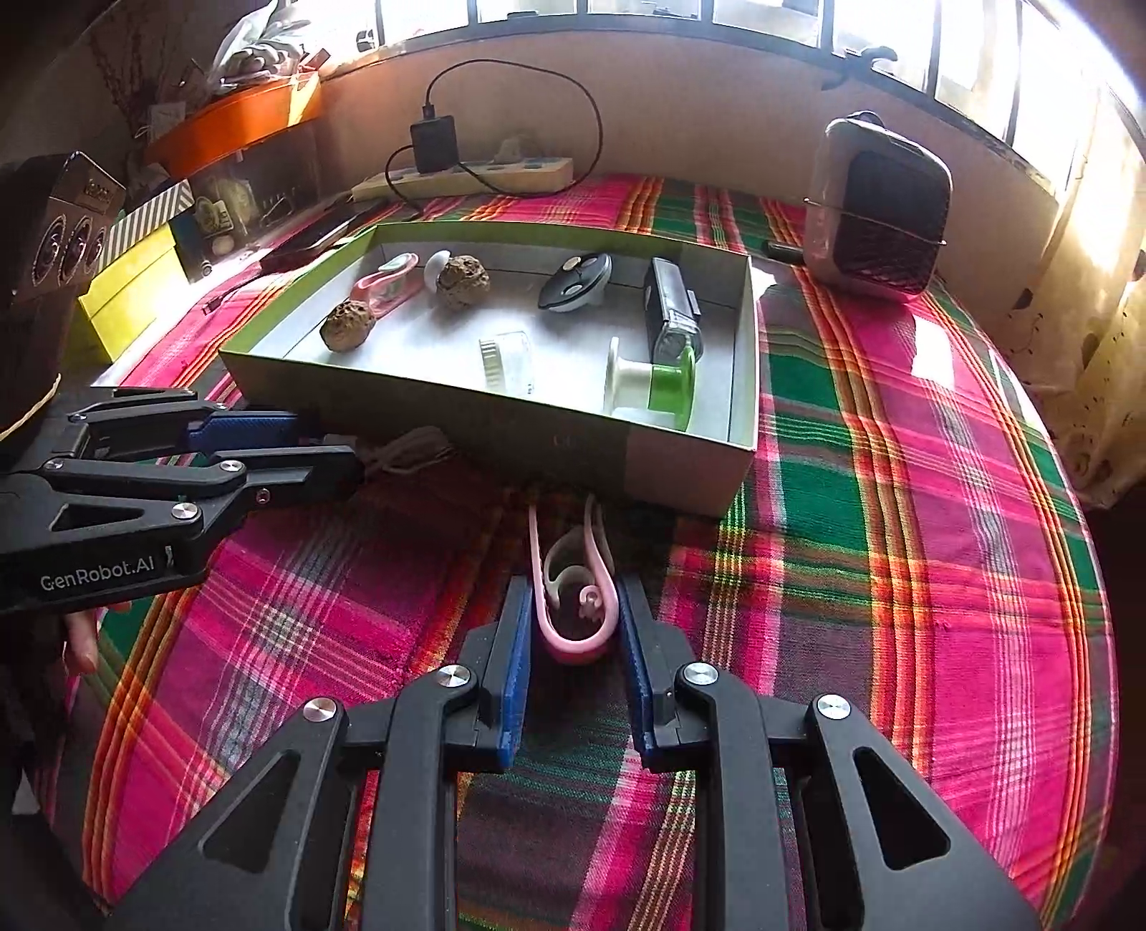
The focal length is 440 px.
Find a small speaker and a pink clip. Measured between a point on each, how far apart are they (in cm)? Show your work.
Small speaker: pixel (881, 192), depth ~ 18.9 cm
Pink clip: pixel (599, 596), depth ~ 11.2 cm
Difference in the image plane ~ 29.8 cm
Depth difference = 18.9 - 11.2 = 7.7 cm
Distance = sqrt(difference in the image plane**2 + depth difference**2) = sqrt(29.8**2 + 7.7**2) = 30.8 cm
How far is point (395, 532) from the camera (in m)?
0.144
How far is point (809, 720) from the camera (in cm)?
6.2
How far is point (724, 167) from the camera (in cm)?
40.1
